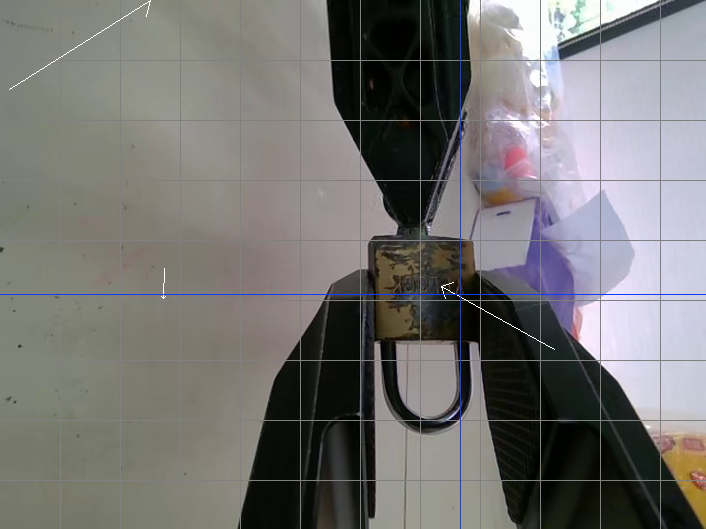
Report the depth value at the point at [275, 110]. ~21.6 cm
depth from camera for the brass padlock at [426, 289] ~9.3 cm
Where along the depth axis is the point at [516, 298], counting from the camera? ~7.8 cm
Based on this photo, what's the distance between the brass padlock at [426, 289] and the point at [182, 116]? ~13.2 cm
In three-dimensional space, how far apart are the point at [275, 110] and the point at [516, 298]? ~17.3 cm
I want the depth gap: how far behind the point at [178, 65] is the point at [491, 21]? ~29.7 cm
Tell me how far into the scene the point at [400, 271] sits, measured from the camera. ~9.5 cm
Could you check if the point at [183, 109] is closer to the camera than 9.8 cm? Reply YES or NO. NO
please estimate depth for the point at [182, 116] ~17.3 cm
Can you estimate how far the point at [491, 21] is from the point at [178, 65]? ~41.5 cm
